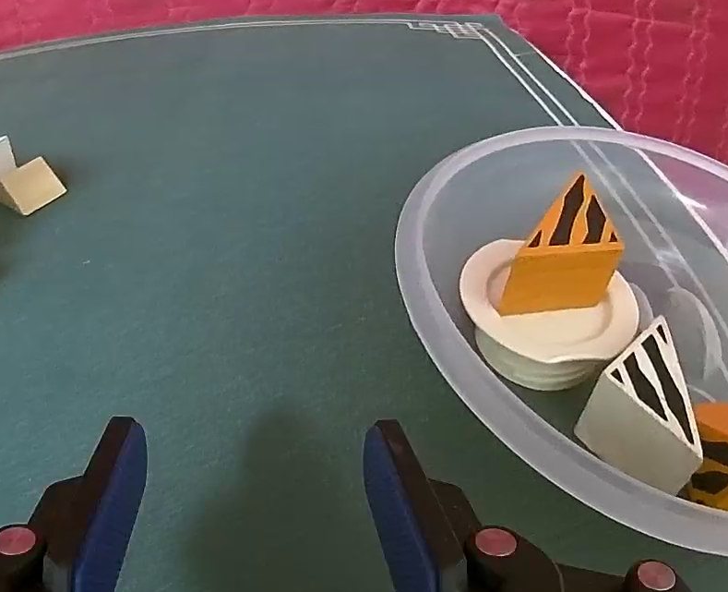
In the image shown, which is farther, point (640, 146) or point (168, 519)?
point (640, 146)

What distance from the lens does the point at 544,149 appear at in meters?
0.268

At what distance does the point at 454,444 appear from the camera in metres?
0.175

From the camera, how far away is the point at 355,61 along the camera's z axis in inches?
17.89

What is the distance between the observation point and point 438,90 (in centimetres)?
40.4

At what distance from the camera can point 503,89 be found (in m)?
0.414

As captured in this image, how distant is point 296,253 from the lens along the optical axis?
248 millimetres

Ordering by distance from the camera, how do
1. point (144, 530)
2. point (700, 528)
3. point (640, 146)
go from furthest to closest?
point (640, 146) > point (144, 530) > point (700, 528)

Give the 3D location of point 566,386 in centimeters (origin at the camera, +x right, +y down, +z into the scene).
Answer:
(7.0, 3.0, 18.4)

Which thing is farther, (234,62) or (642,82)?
(642,82)

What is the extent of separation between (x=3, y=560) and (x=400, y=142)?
31.1 centimetres

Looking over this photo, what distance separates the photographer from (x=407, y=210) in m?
0.214

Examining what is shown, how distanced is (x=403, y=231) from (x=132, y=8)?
1.880 feet

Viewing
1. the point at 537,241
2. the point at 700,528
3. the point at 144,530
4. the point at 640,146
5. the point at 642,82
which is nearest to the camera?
the point at 700,528

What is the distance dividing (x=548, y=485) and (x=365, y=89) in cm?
32.3

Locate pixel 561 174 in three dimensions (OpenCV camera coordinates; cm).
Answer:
(10.2, -6.0, 27.3)

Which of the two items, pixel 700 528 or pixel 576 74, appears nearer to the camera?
pixel 700 528

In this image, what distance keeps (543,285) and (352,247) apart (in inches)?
3.83

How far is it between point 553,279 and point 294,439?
9.7 centimetres

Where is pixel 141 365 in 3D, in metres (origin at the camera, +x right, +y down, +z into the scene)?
(-0.080, 0.026, 0.194)

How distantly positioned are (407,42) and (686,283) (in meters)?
0.365

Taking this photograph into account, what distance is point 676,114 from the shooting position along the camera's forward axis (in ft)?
2.345

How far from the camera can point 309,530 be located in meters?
0.150
